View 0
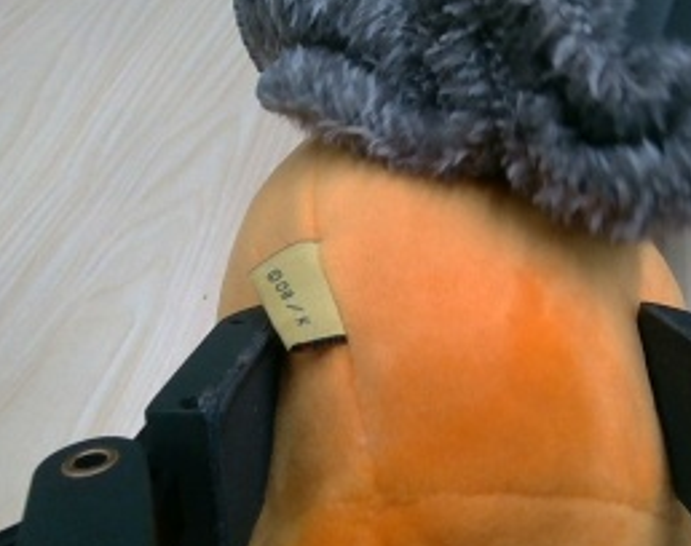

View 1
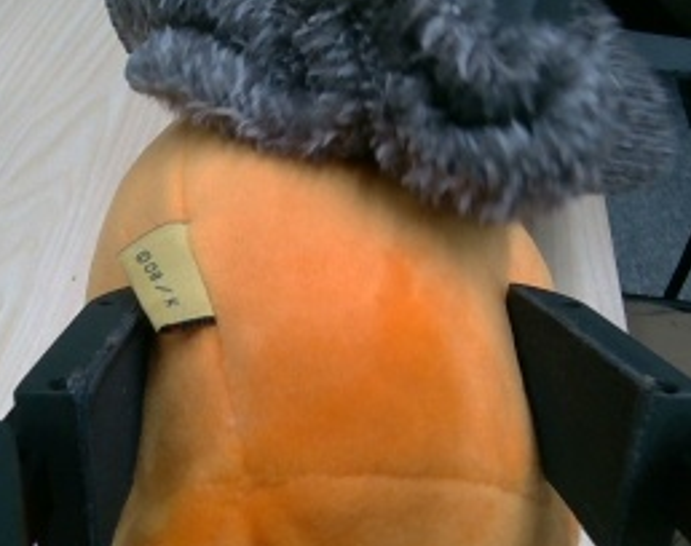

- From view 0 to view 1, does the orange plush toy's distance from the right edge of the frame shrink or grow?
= grow
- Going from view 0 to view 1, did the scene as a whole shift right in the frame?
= no
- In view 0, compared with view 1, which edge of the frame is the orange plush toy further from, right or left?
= left
